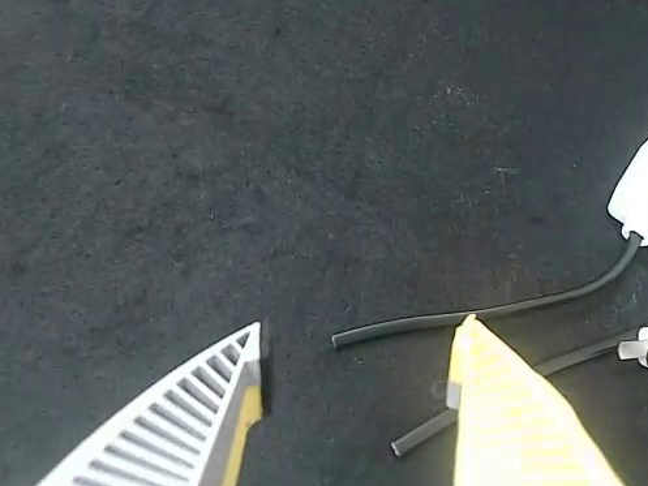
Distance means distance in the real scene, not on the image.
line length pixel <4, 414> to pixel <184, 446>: 0.118 metres
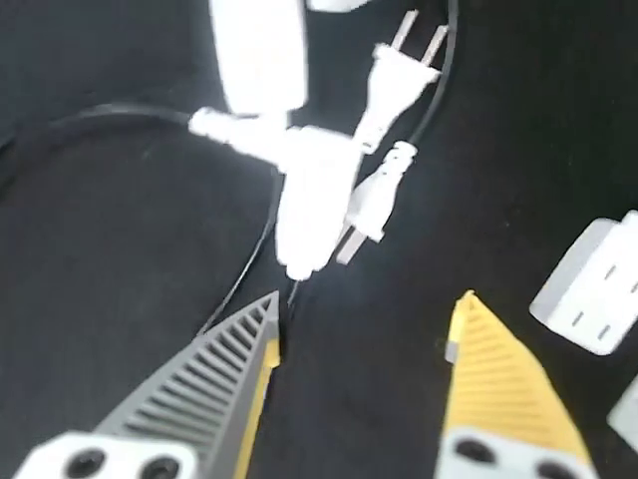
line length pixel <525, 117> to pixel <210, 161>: 0.121 metres
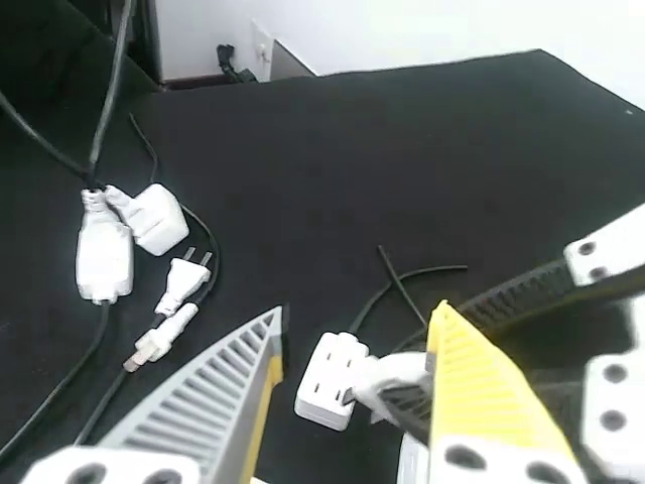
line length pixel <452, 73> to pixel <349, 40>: 0.599 metres
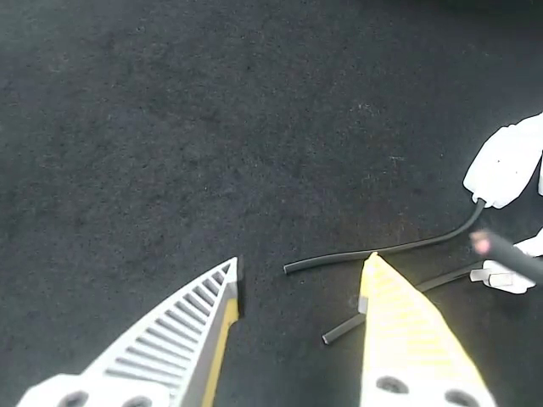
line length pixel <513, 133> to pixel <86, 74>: 0.264 metres
